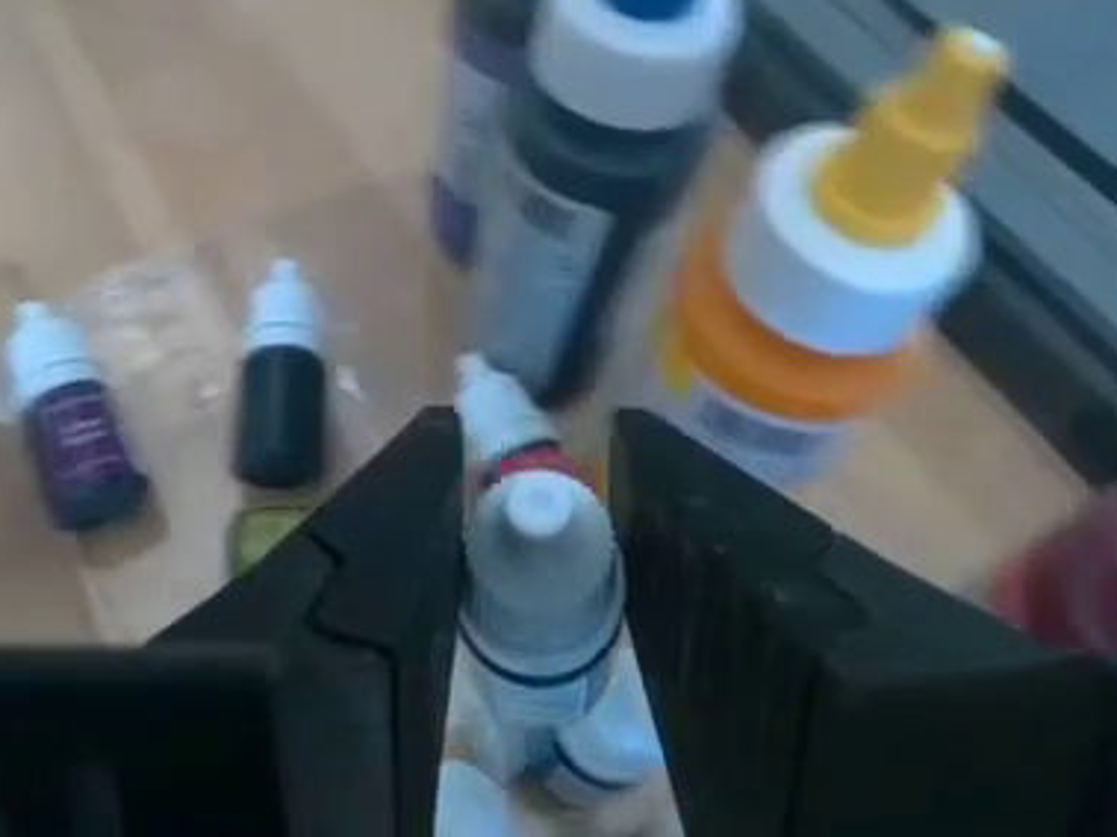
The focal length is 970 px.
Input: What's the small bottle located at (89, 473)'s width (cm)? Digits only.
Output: 1.7
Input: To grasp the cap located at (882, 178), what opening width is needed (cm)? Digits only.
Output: 1.2
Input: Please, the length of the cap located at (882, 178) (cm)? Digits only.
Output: 2.6
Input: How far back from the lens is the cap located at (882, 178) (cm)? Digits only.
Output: 11.2
